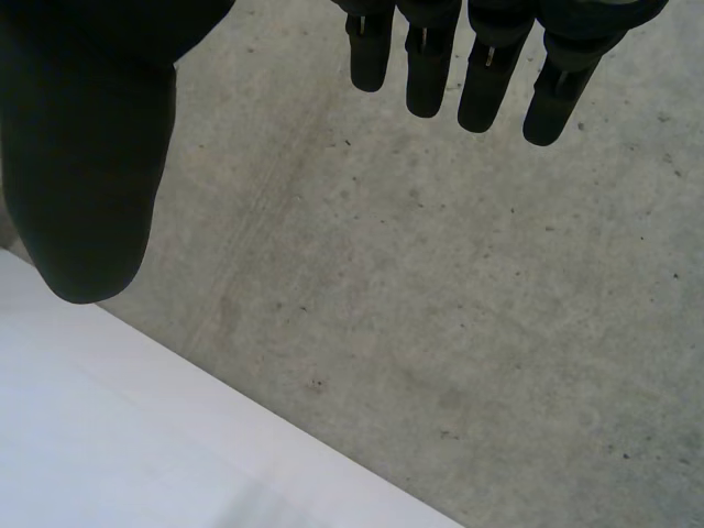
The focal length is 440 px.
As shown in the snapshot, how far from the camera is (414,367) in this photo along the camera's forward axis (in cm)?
65.2

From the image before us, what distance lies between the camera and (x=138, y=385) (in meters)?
0.557

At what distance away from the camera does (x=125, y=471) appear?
1.344ft

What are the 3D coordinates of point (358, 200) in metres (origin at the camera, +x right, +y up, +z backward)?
(0.015, 0.091, -0.664)

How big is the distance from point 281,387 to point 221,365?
10.4cm

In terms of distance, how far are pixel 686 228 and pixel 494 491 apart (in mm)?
464

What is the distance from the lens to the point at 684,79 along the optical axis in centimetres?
59.7

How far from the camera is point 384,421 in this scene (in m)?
0.659

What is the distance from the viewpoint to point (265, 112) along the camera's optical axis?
2.248 feet

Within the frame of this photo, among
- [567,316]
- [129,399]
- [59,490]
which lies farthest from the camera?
[567,316]

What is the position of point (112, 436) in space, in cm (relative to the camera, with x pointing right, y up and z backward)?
(-24.4, -18.2, -44.5)

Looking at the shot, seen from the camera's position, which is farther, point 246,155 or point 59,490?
point 246,155

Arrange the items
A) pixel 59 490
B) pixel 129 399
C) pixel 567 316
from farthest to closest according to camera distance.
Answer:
1. pixel 567 316
2. pixel 129 399
3. pixel 59 490

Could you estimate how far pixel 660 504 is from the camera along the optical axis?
0.602 meters

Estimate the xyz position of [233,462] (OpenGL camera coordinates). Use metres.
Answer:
(-0.135, -0.239, -0.508)

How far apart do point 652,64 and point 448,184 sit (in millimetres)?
325

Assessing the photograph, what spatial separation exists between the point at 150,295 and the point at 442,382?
0.490m

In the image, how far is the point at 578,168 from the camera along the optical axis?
24.31 inches

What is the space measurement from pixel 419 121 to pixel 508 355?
0.370m

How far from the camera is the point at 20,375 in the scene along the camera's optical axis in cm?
46.2

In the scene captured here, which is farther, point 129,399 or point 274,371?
point 274,371

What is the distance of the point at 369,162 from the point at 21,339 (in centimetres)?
51.5

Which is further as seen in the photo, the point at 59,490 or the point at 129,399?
the point at 129,399
